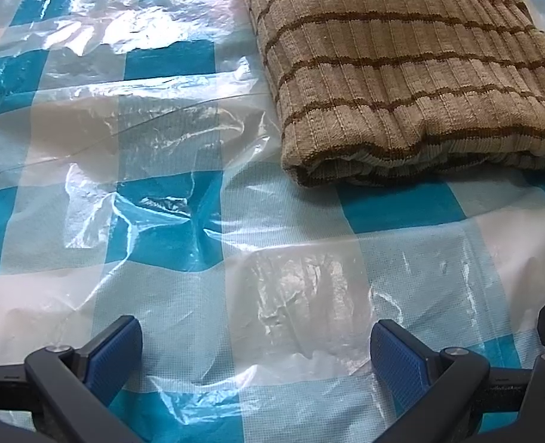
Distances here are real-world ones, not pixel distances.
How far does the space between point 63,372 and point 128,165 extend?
14.9cm

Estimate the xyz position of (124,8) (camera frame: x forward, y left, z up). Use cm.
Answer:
(28.5, 10.7, 15.6)

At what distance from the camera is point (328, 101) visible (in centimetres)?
18.9

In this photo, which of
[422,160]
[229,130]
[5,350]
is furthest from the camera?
[229,130]

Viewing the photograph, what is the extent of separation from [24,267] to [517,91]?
25.2cm

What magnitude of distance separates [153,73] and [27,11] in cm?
15.6

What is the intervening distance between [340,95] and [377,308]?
0.306 feet

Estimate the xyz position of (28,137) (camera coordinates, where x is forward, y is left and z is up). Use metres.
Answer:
(0.220, 0.136, 0.047)

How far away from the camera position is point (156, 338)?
15.9 centimetres

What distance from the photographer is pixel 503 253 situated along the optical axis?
16.7 centimetres

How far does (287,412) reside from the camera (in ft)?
0.466

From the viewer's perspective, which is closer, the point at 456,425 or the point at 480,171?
the point at 456,425

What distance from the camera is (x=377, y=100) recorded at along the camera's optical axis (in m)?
0.198

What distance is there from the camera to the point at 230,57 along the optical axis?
25.2cm

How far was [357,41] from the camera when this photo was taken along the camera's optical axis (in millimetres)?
205

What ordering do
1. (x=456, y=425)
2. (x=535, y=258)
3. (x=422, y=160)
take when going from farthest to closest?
(x=422, y=160)
(x=535, y=258)
(x=456, y=425)

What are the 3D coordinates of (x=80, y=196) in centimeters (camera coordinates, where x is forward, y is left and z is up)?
(20.1, 9.3, 1.2)

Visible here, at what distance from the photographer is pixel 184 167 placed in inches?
8.41

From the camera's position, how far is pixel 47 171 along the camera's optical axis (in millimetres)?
209

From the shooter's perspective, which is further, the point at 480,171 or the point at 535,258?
the point at 480,171

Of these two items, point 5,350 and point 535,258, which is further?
point 535,258

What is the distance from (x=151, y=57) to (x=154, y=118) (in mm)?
54

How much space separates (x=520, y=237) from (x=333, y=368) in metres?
0.099
